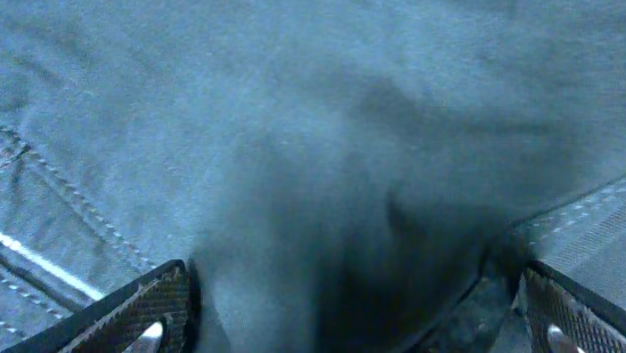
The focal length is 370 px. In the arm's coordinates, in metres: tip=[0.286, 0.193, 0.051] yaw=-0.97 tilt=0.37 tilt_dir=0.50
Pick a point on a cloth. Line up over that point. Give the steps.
Cloth: at (295, 112)
Where the gripper would land: (354, 272)
Error right in the image ≈ -0.017 m
Error up in the image ≈ 0.043 m
Image right, in the arm's axes = (cos(yaw), sin(yaw)) = (cos(-0.97), sin(-0.97)) = (0.565, -0.825)
Image up, in the arm's axes = (-sin(yaw), cos(yaw)) = (0.825, 0.565)
Move = error right × image right + error up × image up = -0.017 × (0.565, -0.825) + 0.043 × (0.825, 0.565) = (0.026, 0.038) m
Target = tip + move = (0.286, 0.193) + (0.026, 0.038) = (0.312, 0.231) m
Distance to move = √(0.026² + 0.038²) = 0.046 m
Lined up before moving (within 0.02 m)? 0.046 ≥ 0.02, so no
